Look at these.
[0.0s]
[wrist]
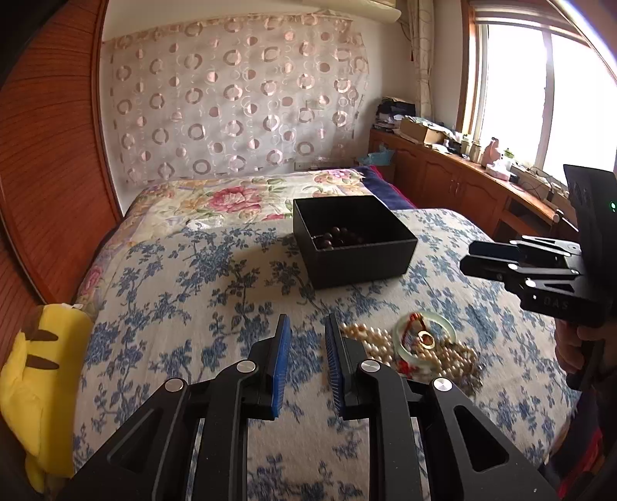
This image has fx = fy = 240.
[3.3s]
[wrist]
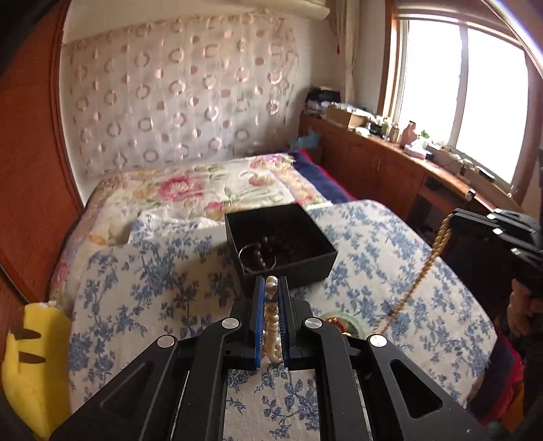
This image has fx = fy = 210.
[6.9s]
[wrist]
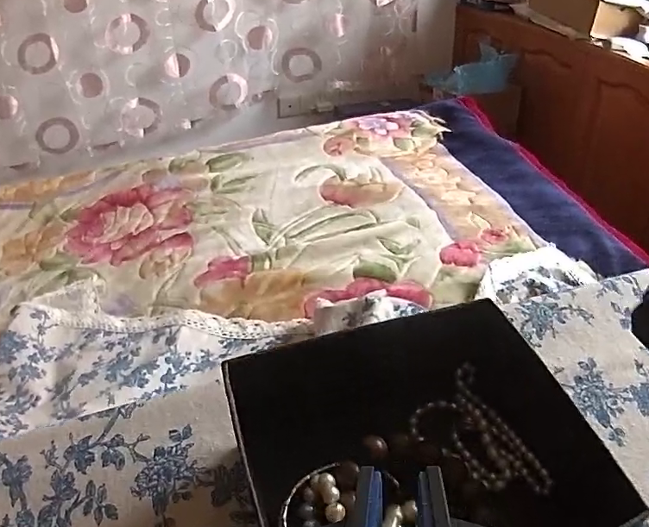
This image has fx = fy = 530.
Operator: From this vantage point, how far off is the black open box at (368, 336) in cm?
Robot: around 22.9 cm
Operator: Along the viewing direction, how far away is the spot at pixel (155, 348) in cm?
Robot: around 67.4 cm
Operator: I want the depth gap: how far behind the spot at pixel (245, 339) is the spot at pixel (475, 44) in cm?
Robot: around 125.8 cm
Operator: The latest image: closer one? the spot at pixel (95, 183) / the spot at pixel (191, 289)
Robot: the spot at pixel (191, 289)
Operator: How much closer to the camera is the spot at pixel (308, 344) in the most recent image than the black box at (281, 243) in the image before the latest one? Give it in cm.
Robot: 11.6 cm
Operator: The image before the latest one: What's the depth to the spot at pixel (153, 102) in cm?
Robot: around 139.4 cm
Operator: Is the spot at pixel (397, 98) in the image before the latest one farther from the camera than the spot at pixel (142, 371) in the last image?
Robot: yes
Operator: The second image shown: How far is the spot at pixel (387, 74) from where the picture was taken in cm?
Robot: around 129.2 cm
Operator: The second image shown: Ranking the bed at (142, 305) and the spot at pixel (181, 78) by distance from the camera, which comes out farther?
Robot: the spot at pixel (181, 78)
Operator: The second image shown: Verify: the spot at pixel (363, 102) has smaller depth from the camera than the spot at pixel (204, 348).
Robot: no
